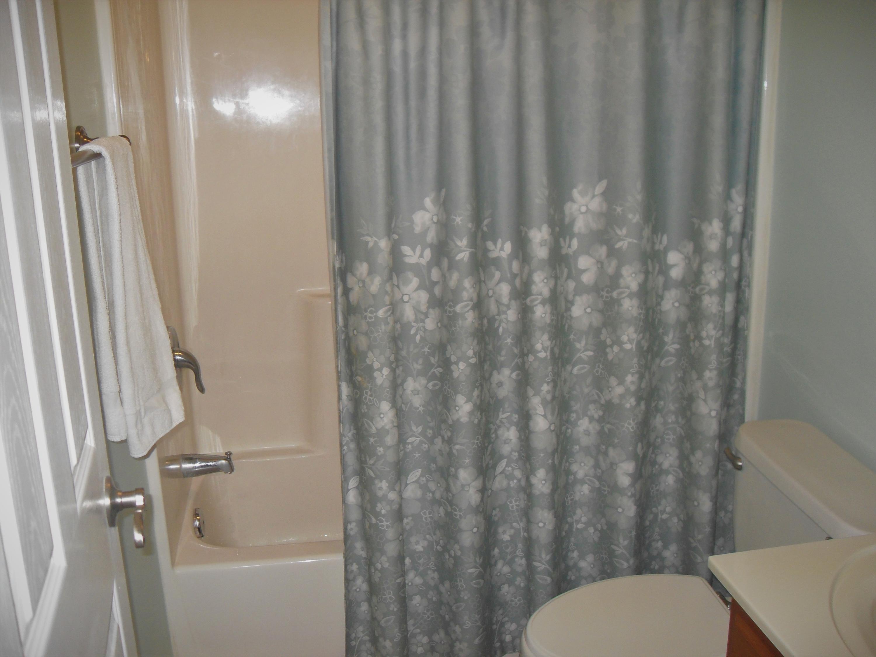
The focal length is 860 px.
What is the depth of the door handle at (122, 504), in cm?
113.5
